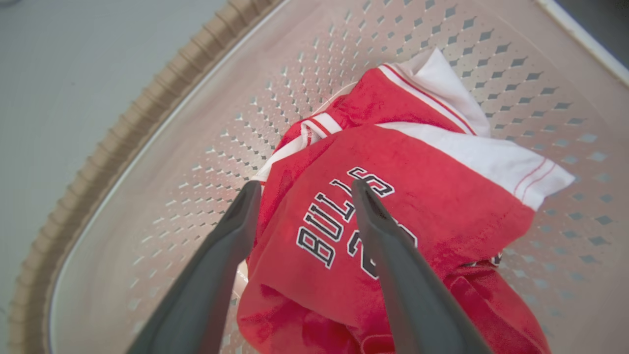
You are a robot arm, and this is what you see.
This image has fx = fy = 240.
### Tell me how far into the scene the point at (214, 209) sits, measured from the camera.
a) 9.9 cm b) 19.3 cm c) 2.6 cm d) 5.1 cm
b

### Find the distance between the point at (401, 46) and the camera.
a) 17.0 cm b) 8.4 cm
a

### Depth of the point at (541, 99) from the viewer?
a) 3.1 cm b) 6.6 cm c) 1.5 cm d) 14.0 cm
d

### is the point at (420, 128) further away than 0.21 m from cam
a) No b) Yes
a

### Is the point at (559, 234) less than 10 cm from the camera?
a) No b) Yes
a

